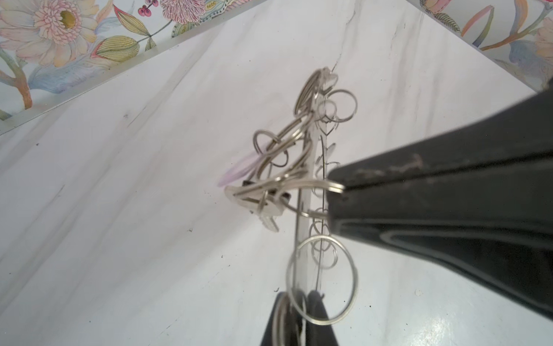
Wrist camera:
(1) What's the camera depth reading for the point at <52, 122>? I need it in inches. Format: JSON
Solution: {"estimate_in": 15.6}
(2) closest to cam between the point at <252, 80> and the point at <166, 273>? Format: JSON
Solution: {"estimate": "point at <166, 273>"}
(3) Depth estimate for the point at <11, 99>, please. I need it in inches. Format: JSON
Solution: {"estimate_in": 16.2}
